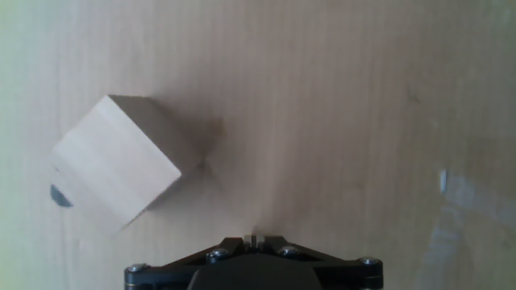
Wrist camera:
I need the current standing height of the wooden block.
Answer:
6.1 centimeters.
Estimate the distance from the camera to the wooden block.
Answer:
20.0 centimeters.
